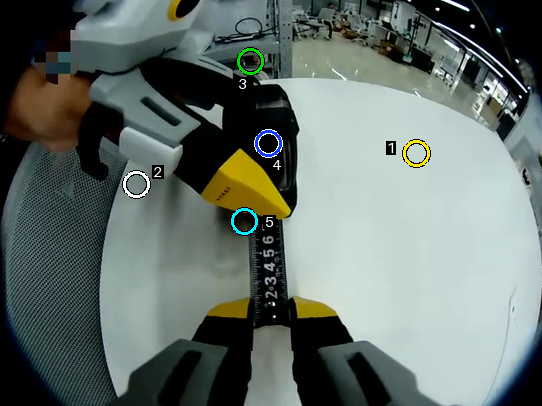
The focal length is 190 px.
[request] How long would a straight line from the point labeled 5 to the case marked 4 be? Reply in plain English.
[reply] Approximately 7.5 centimeters.
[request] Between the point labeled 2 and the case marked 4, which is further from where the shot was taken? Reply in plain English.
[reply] The point labeled 2, it's more distant.
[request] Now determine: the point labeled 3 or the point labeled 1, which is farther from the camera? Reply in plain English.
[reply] Farther: the point labeled 3
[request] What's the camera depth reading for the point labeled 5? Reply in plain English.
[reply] Estimated at 15.3 centimeters.
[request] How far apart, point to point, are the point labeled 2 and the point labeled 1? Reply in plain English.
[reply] About 35.4 centimeters apart.
